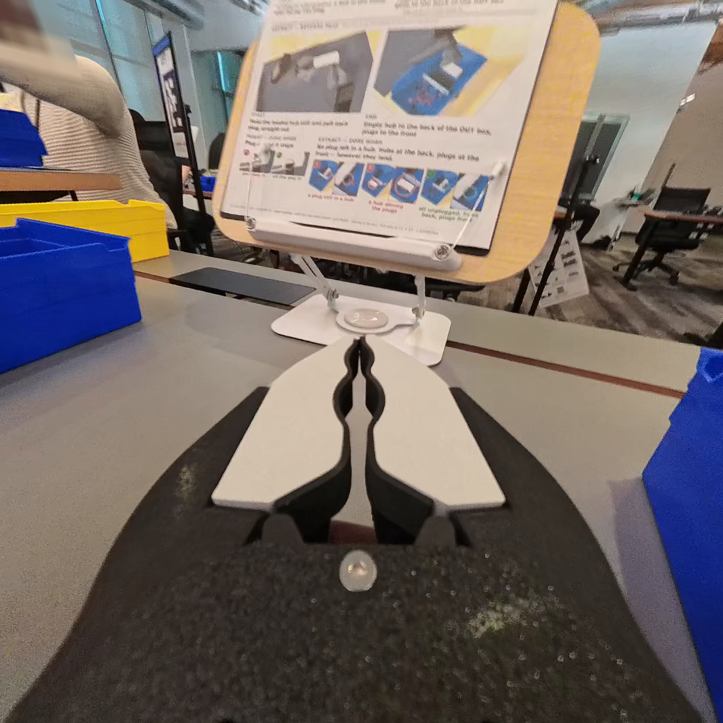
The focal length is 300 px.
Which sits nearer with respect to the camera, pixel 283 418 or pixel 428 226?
pixel 283 418

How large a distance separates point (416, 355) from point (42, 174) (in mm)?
784

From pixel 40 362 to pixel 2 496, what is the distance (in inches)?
6.98

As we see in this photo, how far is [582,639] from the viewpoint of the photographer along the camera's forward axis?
0.042 metres

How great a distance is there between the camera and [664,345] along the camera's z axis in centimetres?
43.0

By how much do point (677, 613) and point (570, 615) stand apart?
0.643 feet

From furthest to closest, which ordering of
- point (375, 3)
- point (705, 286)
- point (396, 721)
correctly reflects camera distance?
point (705, 286)
point (375, 3)
point (396, 721)

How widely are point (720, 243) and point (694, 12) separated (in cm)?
329.3

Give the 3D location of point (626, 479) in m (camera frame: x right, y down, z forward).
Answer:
(0.199, 0.088, 0.227)

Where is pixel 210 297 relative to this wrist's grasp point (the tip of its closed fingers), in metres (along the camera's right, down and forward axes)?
(-0.241, -0.092, 0.342)

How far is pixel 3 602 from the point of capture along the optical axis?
0.471 ft

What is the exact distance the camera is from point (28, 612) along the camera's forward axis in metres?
0.141

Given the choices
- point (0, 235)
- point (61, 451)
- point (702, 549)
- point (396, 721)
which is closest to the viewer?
point (396, 721)

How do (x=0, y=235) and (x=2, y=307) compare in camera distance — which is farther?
(x=0, y=235)

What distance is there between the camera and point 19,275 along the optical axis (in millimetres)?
274

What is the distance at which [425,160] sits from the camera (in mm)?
272

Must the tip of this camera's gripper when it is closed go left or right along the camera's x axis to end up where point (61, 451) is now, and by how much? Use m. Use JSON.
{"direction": "left", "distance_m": 0.216}

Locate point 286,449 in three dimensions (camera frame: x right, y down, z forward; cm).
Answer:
(-1.8, 2.2, 7.4)

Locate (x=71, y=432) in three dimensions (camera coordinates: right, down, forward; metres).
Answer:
(-0.224, 0.055, 0.234)

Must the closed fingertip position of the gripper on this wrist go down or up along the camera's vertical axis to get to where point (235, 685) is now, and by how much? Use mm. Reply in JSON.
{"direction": "down", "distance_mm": 51}

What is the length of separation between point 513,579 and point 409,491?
0.075ft

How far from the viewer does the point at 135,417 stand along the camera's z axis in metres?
0.251

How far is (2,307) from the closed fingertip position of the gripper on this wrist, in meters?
0.348

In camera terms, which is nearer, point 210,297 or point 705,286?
point 210,297

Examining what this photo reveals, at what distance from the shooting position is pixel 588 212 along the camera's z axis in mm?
4642

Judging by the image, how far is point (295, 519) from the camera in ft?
0.219

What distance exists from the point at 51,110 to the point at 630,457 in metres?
1.598
